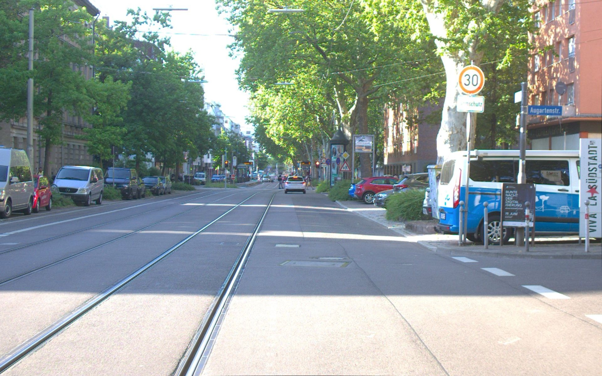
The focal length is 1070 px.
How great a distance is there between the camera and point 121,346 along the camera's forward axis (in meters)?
9.35

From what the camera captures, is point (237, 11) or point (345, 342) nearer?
point (345, 342)

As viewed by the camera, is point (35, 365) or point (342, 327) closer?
point (35, 365)

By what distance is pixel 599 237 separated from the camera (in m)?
21.8

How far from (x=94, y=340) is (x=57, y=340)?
1.43 ft

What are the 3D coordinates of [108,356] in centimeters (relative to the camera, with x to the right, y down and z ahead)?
(-155, 140, 876)

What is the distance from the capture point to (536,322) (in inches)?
429

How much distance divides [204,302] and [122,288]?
1832 mm

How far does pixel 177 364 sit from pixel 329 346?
5.15ft

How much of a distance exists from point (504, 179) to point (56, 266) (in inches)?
394

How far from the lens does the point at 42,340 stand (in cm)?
976

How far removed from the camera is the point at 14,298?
12.8 meters

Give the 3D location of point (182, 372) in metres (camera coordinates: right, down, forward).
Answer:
(-0.90, 1.44, 8.29)

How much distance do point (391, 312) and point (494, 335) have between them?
179 cm

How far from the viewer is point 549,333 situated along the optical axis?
10.1 metres

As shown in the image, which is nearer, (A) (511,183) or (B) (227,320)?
(B) (227,320)

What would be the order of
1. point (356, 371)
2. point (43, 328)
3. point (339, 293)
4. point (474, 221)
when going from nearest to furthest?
point (356, 371) < point (43, 328) < point (339, 293) < point (474, 221)

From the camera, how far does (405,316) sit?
11235 mm

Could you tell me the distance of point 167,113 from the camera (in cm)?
7708

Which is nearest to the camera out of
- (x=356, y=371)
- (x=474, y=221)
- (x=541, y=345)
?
(x=356, y=371)

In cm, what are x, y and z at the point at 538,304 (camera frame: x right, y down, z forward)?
(277, 138, 1239)

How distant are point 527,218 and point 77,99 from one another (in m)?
29.0

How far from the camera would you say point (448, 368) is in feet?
27.6
